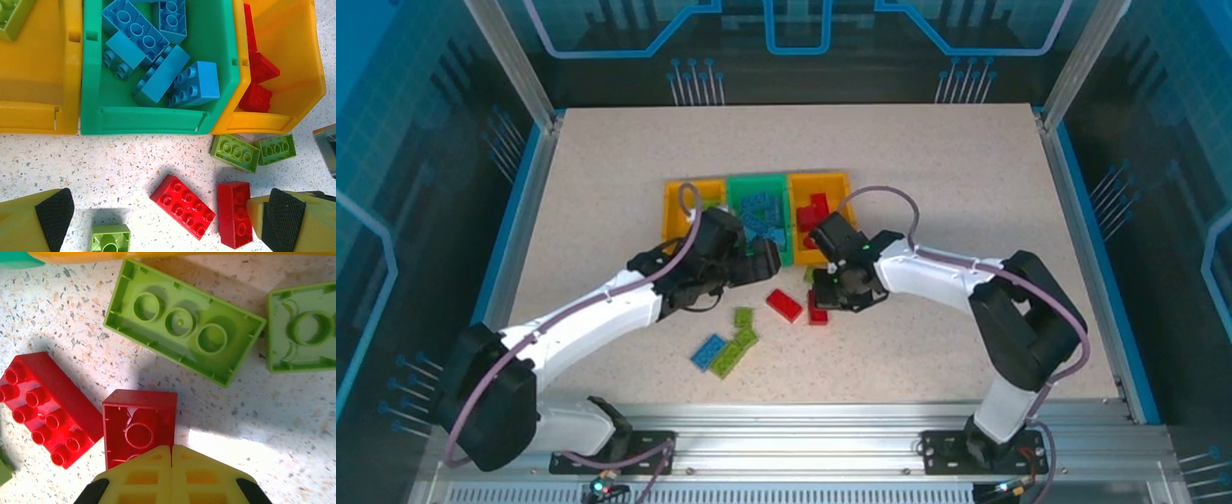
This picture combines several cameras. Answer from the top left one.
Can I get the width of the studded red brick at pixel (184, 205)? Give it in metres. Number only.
0.031
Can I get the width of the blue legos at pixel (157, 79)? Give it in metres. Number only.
0.024
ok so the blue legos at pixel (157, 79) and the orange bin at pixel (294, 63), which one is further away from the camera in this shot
orange bin
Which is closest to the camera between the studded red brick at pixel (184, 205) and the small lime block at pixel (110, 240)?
small lime block
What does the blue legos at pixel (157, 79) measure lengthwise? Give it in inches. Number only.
2.7
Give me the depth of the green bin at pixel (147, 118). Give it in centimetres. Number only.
17.2
